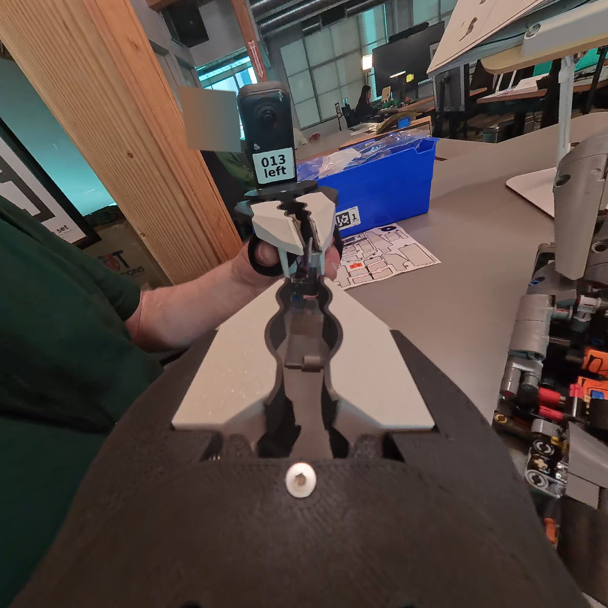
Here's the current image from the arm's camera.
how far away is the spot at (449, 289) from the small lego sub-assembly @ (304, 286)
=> roughly 19 cm
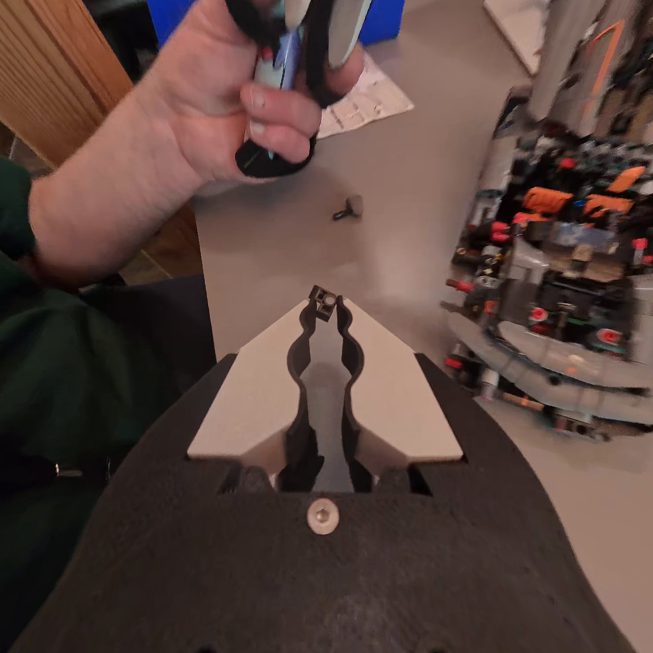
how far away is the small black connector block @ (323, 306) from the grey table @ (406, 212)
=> roughly 14 cm
